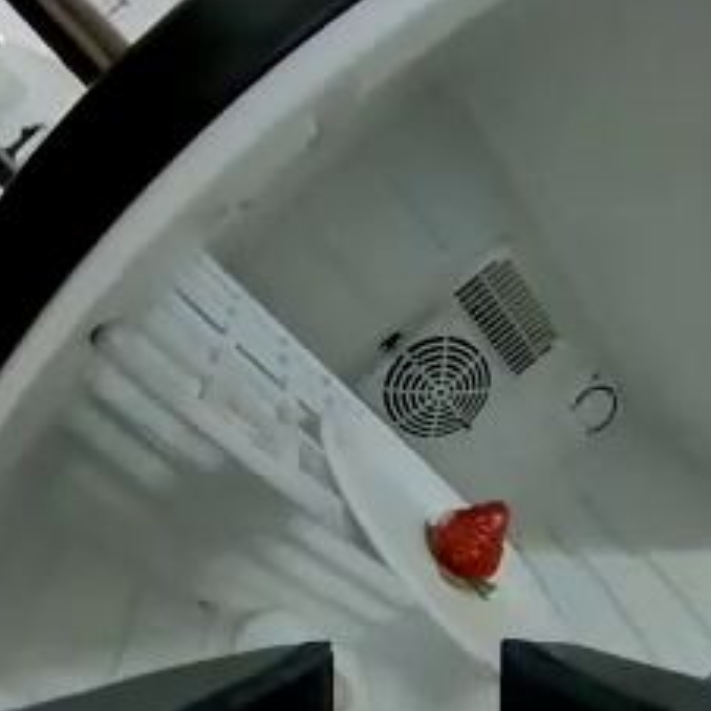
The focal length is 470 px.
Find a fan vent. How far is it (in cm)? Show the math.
Position in the image: (438, 385)
Opposite edges: (385, 386), (489, 386)
Apparent size = 489 − 385 = 104 px
Physical size ≈ 7.8 cm
Distance from the camera = focal length × physical size ÷ apparent size = 470 × 7.8 ÷ 104 = 35.2 cm
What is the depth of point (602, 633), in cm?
32.4
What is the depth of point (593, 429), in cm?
40.9
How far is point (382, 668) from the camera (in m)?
0.42
